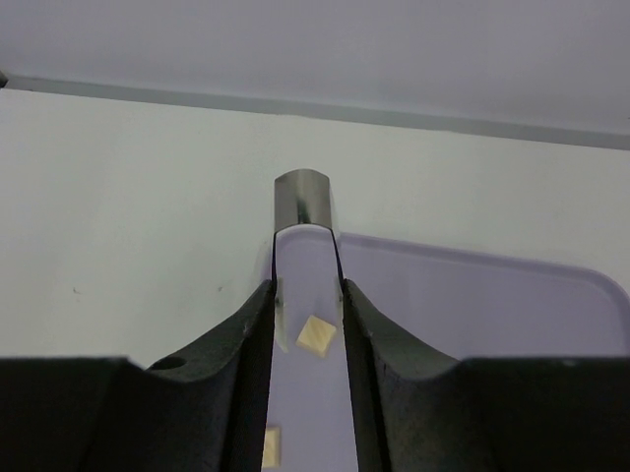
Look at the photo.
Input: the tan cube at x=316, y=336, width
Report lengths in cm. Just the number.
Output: 2
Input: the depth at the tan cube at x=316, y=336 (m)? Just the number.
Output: 0.31
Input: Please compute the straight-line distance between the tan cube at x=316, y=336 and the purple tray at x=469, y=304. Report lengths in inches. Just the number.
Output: 5
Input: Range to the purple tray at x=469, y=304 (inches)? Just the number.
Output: 13
